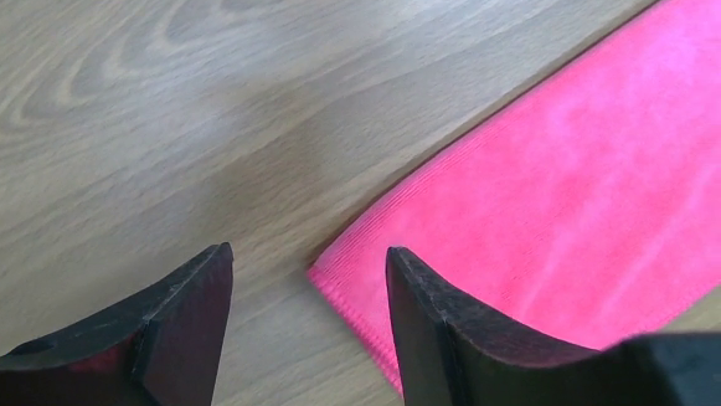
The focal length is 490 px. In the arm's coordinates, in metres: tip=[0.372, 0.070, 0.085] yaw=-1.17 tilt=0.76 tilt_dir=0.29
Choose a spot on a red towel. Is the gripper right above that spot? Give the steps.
Red towel: at (570, 212)
Spot straight below the gripper: (298, 216)
Gap right in the picture ≈ 0.129 m
Gap up in the picture ≈ -0.001 m
Picture right, in the arm's axes = (cos(yaw), sin(yaw)) = (cos(-1.17), sin(-1.17)) = (0.390, -0.921)
Picture up, in the arm's axes = (-sin(yaw), cos(yaw)) = (0.921, 0.390)
Move = gap right × picture right + gap up × picture up = 0.129 × (0.390, -0.921) + (-0.001) × (0.921, 0.390) = (0.049, -0.119) m
Goal = tip + move = (0.372, 0.070) + (0.049, -0.119) = (0.421, -0.049) m
Length of the move = √(0.049² + (-0.119)²) = 0.129 m
Lined up (within 0.02 m)? 0.129 ≥ 0.02, so no
